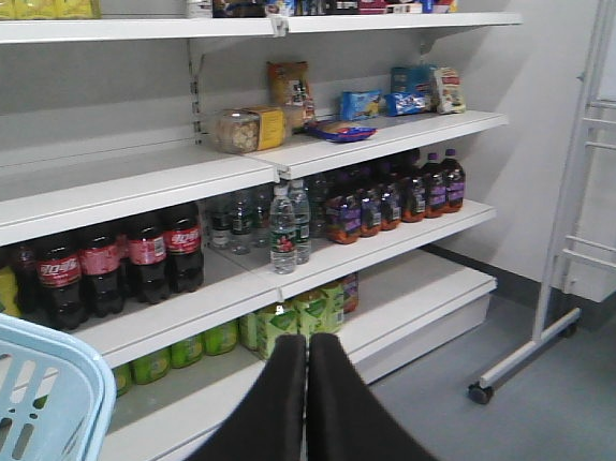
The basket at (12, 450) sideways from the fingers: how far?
Around 0.220 m left.

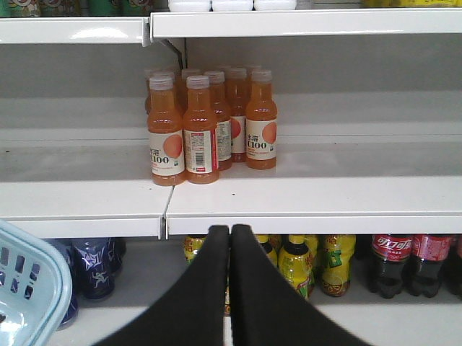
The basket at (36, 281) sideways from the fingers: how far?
Around 0.188 m left.

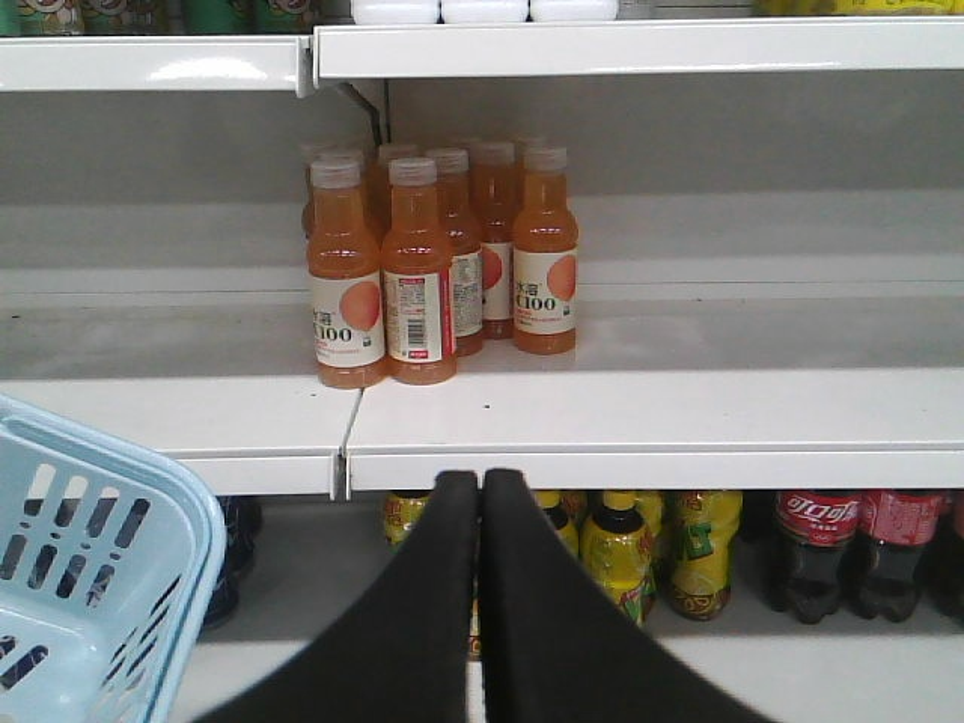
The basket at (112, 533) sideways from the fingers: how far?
Around 0.183 m left.

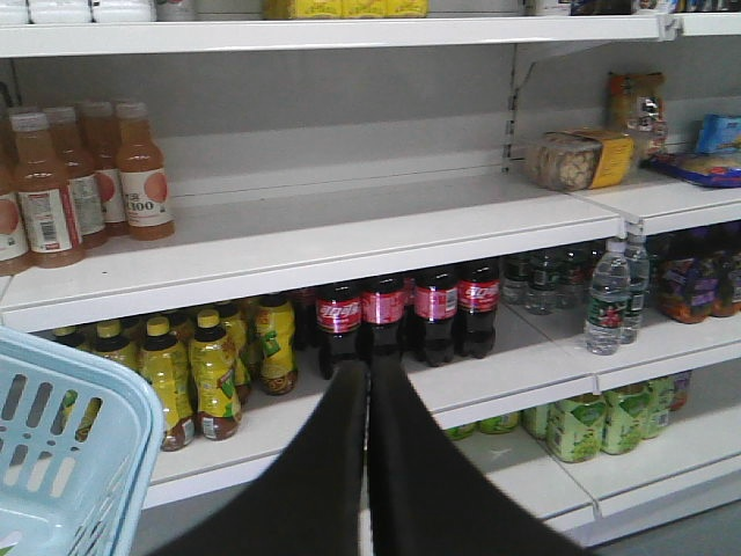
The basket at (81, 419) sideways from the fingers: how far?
Around 0.188 m left.

